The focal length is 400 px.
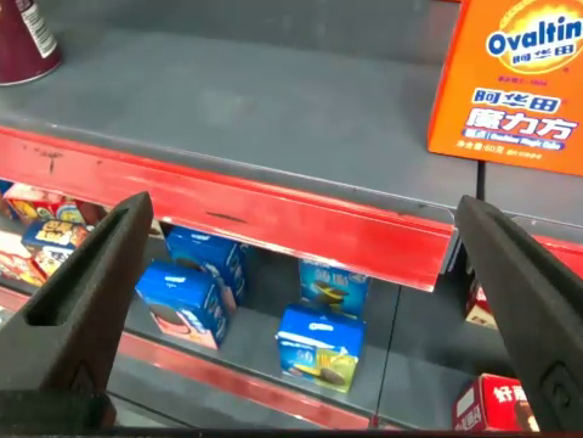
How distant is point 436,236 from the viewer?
21.3cm

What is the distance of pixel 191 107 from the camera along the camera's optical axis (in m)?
0.280

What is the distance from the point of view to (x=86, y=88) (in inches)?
11.91

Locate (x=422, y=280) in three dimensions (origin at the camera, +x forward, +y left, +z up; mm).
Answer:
(230, -75, -35)

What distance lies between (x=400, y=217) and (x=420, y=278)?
41mm

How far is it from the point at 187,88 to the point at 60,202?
48.8cm

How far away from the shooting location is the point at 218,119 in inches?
10.62

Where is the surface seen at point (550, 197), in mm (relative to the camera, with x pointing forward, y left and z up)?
(212, -136, 11)

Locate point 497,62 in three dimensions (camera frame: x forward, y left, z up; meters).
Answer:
(0.187, -0.096, 0.073)

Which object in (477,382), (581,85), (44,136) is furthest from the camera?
(477,382)

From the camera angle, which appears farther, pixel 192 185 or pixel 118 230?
pixel 192 185

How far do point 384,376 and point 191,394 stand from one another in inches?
11.77

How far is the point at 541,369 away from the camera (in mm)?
85

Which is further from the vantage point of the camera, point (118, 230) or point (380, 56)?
point (380, 56)

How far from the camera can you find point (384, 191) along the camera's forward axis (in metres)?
0.220

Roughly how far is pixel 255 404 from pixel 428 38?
1.763 ft

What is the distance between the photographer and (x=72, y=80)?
310 mm

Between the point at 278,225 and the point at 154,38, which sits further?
the point at 154,38

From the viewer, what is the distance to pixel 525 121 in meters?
0.205

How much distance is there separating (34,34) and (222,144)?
7.28 inches

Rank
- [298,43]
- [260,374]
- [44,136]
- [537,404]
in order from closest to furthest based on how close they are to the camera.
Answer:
[537,404], [44,136], [298,43], [260,374]

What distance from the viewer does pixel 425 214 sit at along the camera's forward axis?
8.41 inches

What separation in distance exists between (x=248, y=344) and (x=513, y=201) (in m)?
0.456
